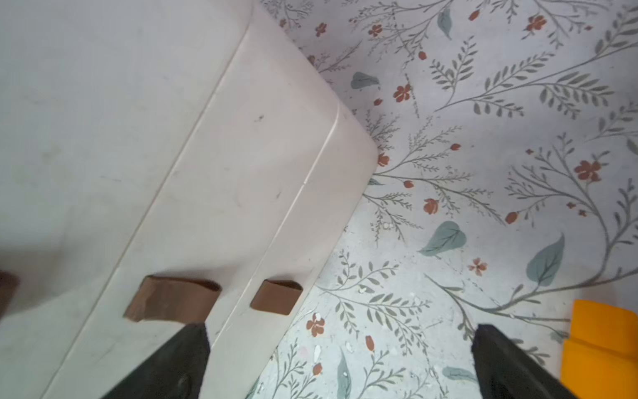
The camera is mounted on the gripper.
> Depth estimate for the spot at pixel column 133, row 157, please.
0.107 metres
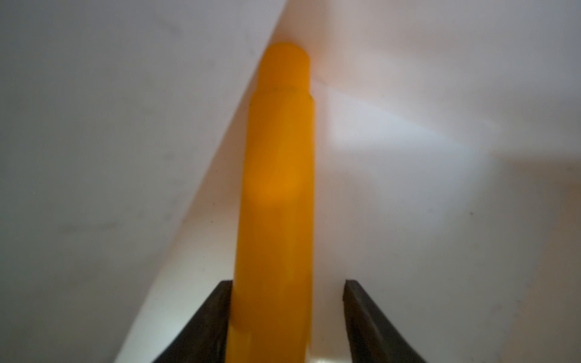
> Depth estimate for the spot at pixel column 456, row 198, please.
0.096 metres
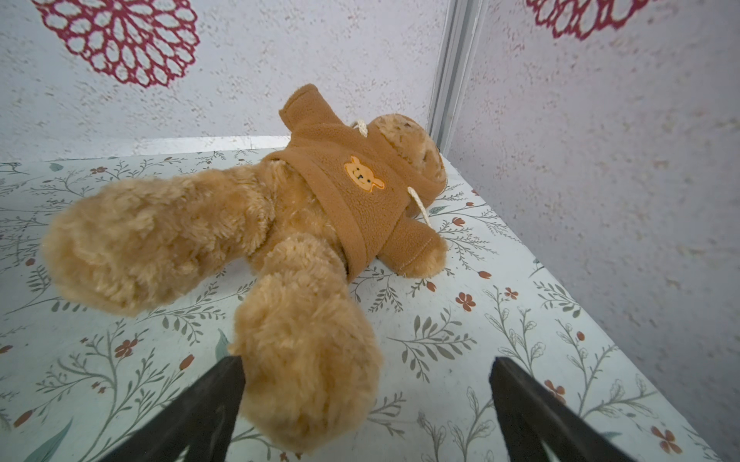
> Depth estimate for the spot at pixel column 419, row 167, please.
0.247 metres
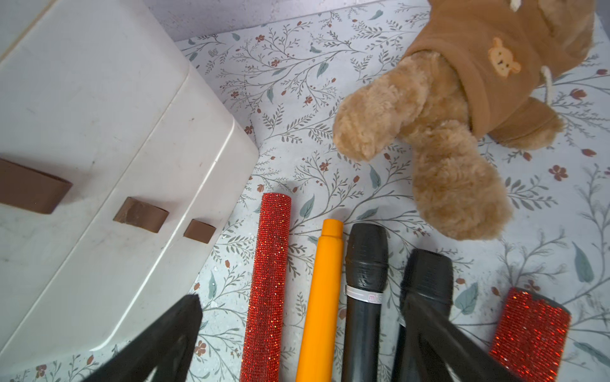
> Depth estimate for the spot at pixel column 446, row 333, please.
0.072 metres
